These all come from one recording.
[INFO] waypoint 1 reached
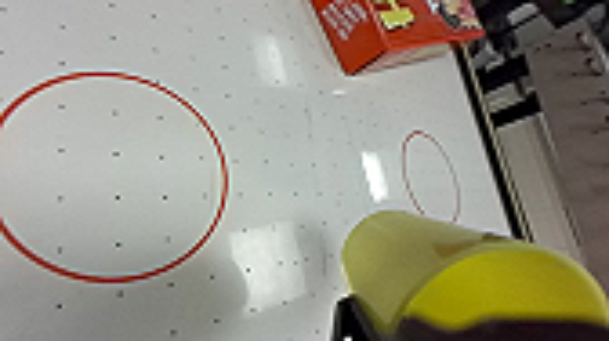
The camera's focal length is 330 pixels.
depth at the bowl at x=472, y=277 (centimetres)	14.1
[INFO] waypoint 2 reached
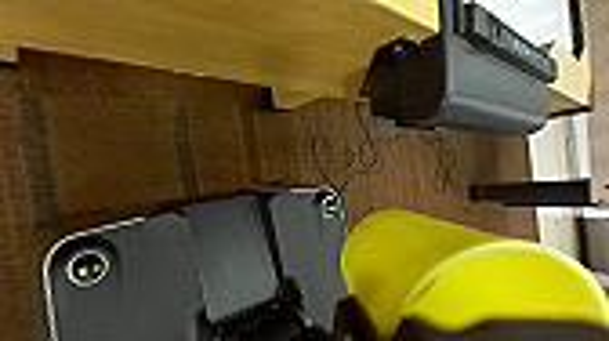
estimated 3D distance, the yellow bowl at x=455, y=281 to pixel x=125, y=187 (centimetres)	82.6
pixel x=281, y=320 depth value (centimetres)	65.5
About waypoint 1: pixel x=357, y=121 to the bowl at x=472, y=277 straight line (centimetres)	21.9
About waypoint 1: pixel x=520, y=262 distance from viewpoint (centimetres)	12.0
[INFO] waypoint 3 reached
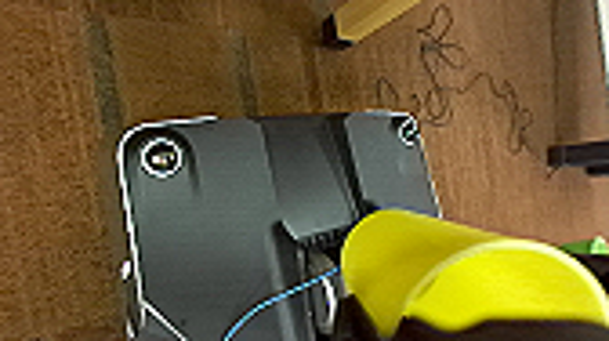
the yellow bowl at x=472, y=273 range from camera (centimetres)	14.7
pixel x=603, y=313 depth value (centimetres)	10.6
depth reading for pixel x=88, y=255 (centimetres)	66.8
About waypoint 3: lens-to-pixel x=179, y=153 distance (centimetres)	48.2
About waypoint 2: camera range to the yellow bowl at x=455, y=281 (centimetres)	17.5
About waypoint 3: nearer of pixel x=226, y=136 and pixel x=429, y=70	pixel x=226, y=136
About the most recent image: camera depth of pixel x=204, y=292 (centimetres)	47.1
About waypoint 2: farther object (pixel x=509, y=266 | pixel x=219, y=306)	pixel x=219, y=306
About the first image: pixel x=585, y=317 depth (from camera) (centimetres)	10.6
